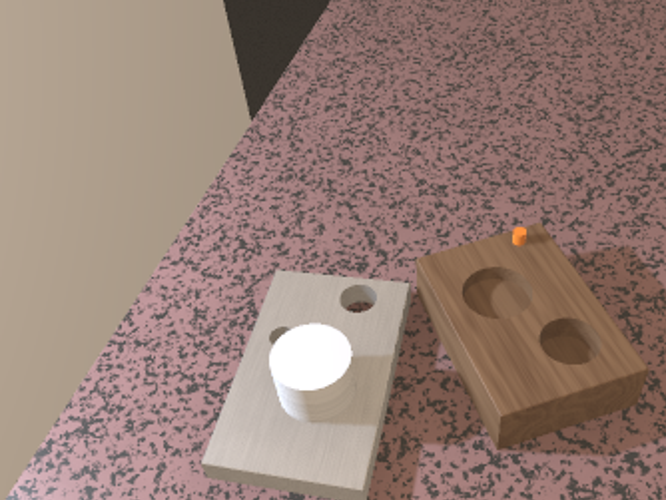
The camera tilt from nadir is 46°.
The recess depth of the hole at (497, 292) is 0.9cm.
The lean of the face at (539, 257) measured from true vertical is 90°.
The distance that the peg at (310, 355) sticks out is 2.7cm.
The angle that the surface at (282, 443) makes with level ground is 0°.
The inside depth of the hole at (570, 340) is 1.4cm.
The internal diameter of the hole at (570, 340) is 2.8cm.
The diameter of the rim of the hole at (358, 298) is 2.0cm.
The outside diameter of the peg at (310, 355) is 3.8cm.
